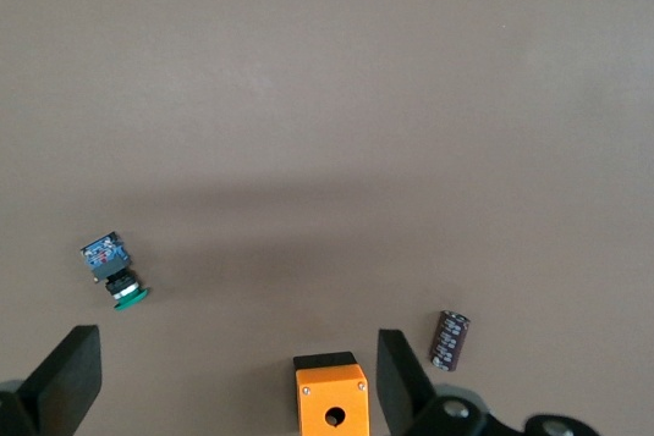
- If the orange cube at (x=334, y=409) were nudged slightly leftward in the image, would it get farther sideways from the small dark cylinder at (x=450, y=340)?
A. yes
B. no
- A. yes
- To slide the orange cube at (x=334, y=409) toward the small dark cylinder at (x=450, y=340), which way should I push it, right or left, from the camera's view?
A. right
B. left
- A. right
